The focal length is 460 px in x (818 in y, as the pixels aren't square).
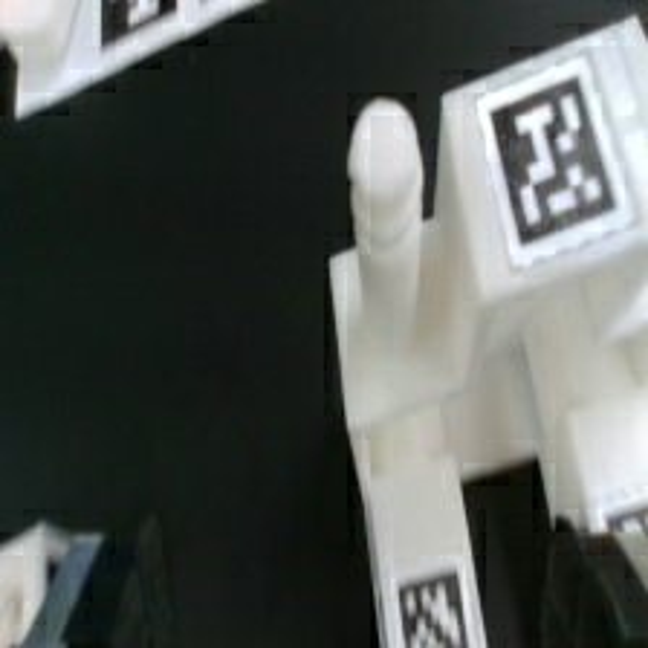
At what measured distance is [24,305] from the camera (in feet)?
0.75

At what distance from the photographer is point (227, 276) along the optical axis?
21.6 centimetres

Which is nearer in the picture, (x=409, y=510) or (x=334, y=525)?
(x=409, y=510)

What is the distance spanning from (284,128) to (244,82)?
0.100 feet

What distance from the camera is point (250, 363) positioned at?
203mm

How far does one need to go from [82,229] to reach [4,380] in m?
0.05

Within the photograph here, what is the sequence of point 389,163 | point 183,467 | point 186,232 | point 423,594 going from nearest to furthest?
point 389,163, point 423,594, point 183,467, point 186,232

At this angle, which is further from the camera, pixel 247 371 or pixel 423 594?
pixel 247 371

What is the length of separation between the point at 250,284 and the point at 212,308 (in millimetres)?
19

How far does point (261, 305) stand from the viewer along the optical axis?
0.21 m

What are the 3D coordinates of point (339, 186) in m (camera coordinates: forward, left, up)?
(0.218, -0.005, 0.036)

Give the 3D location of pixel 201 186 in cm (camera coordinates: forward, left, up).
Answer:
(23.1, 6.4, 3.8)

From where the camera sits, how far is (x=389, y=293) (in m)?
0.10

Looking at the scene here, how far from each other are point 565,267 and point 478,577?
0.09 metres

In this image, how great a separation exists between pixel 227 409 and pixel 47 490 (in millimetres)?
83

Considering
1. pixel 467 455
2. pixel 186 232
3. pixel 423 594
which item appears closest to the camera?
pixel 423 594

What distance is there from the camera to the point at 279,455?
19.1 centimetres

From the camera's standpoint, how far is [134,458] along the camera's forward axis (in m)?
0.20

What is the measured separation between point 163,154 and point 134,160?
0.02 m

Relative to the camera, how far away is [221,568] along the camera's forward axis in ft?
0.60

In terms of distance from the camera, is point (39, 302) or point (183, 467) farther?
point (39, 302)

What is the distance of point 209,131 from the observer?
9.41 inches

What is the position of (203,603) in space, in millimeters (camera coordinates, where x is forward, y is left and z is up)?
(181, 49, -63)
